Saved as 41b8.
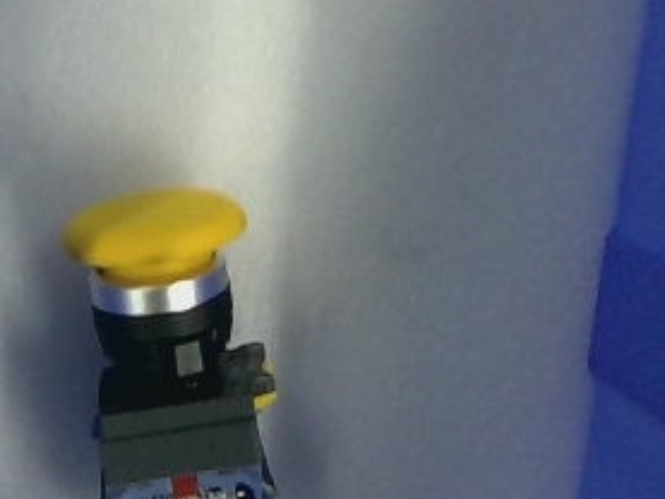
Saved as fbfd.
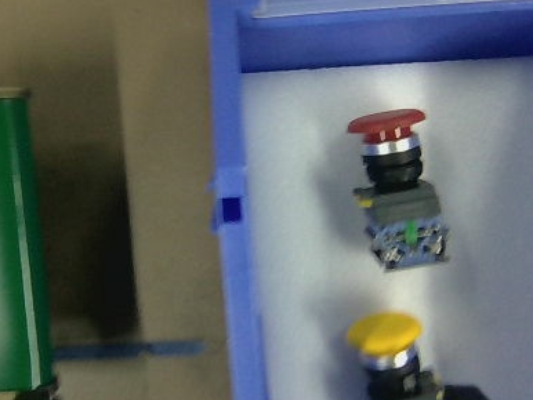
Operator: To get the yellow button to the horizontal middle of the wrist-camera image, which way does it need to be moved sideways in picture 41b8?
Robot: right
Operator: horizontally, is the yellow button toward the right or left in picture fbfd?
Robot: right
